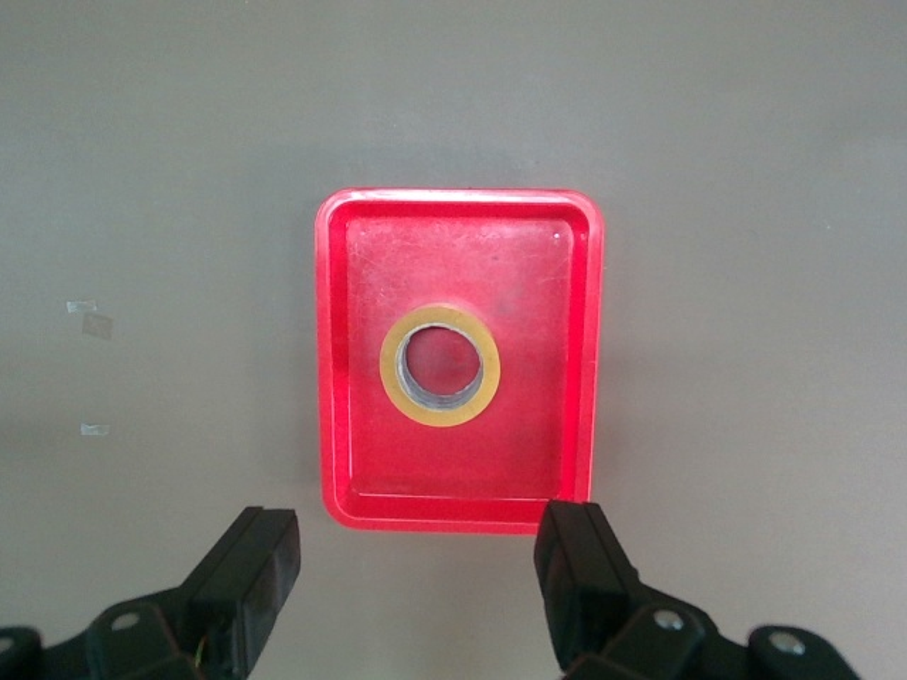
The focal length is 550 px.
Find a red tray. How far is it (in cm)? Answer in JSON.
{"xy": [458, 296], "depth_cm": 54.0}
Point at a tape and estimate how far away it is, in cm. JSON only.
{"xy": [432, 410], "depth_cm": 50.7}
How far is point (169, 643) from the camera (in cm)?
10.3
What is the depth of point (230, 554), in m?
0.150
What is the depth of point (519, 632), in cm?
59.4
